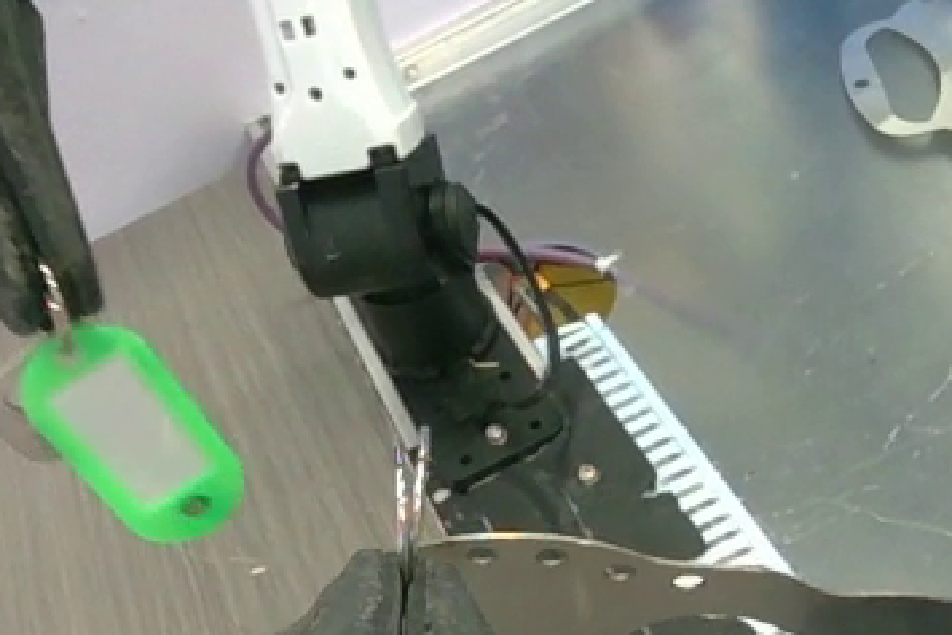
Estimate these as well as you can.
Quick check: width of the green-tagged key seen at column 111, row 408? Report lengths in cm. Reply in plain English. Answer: The green-tagged key seen at column 111, row 408 has a width of 2.0 centimetres.
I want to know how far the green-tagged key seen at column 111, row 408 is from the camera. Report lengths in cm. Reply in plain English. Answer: From where the picture was taken, the green-tagged key seen at column 111, row 408 is about 17.5 centimetres away.
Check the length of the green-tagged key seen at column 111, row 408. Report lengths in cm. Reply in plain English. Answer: The actual length of the green-tagged key seen at column 111, row 408 is close to 4.0 centimetres.
